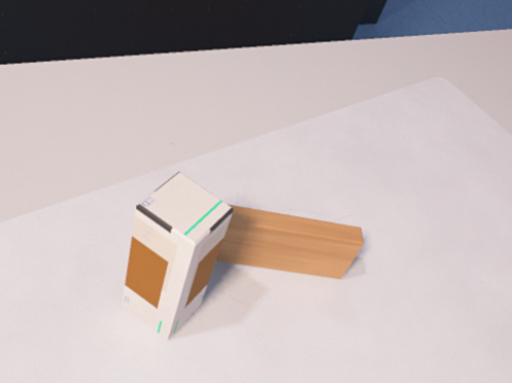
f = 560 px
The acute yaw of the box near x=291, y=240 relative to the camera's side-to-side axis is 0°.
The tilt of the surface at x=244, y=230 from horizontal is 89°.
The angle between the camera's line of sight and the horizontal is 45°.
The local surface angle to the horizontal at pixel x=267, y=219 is 0°.
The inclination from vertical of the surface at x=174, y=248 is 0°.
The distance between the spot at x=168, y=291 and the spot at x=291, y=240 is 7 cm.
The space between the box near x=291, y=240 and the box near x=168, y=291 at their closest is 2 cm.
